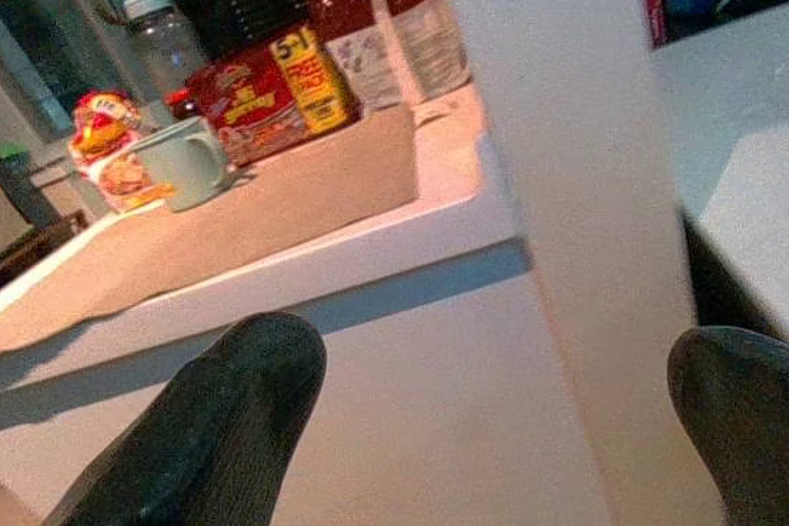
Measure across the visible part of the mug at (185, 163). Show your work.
Actual size ≈ 7.9 cm
Endpoints: (153, 180), (220, 146)
Apparent size = √((220 − 153)² + (180 − 146)²) = 75 px
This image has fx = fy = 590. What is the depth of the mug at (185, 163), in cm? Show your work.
Distance from the camera = focal length × actual size ÷ apparent size = 590 × 7.9 ÷ 75 = 62.1 cm
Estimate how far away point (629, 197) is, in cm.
34.8
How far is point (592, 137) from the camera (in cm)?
32.8
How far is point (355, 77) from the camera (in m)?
0.660
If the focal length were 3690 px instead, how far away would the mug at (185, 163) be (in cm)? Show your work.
Distance from the camera = focal length × actual size ÷ apparent size = 3690 × 7.9 ÷ 75 = 388.7 cm
